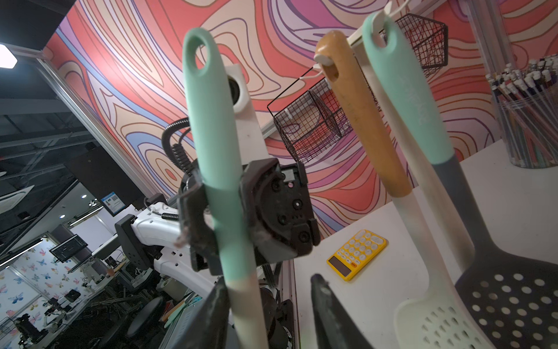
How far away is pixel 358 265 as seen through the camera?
0.461 m

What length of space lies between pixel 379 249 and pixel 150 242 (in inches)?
19.45

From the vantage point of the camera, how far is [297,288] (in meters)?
0.541

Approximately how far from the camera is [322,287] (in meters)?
0.081

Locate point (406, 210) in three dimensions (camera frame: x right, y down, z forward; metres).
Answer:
(0.110, 0.027, 0.156)

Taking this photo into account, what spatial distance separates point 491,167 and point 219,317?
0.680m

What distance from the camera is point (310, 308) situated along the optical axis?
0.471 metres

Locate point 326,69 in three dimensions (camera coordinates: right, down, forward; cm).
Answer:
(3.9, -6.7, 13.4)

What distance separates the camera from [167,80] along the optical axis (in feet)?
1.861

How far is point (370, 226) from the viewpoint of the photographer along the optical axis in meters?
0.552

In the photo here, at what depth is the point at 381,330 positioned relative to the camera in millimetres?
351

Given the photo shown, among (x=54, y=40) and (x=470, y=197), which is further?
(x=54, y=40)

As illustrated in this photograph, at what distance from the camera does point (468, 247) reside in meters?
0.182

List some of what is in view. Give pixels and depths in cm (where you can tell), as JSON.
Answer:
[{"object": "yellow calculator", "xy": [356, 254], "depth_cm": 49.1}, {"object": "brown-handled utensil", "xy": [362, 120], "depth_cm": 13.7}, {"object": "grey slotted turner", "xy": [408, 99], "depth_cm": 12.0}, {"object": "skimmer", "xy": [212, 129]}]

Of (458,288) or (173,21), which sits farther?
(173,21)

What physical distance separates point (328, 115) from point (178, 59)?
1.470 feet

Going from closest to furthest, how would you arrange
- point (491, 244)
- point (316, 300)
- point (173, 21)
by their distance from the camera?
point (316, 300) < point (491, 244) < point (173, 21)

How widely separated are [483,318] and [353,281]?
0.929ft
